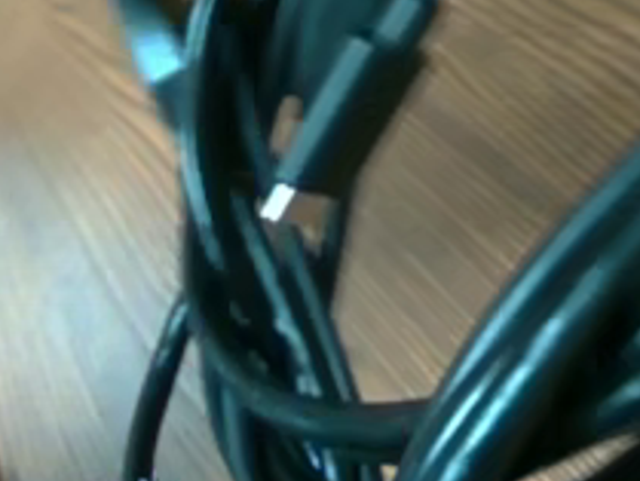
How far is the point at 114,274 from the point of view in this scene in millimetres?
512

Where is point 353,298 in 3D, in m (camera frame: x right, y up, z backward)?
(0.013, -0.022, -0.390)

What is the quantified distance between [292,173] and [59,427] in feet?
1.33

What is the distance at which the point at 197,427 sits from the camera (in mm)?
425

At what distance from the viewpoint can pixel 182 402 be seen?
0.44 metres

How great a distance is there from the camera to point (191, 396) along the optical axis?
0.43m

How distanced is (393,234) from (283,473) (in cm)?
27.1

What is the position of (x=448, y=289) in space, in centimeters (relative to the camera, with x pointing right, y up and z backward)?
(4.6, -1.7, -36.0)

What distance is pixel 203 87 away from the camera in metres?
0.14

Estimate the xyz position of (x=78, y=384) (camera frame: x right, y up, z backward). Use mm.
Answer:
(-121, -71, -500)

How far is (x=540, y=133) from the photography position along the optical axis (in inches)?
14.00

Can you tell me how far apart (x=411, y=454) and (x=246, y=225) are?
0.05 metres

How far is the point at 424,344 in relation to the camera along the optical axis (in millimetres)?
358

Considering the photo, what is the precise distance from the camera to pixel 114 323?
0.50m

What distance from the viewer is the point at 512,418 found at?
85 mm

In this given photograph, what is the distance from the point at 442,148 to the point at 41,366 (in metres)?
0.26
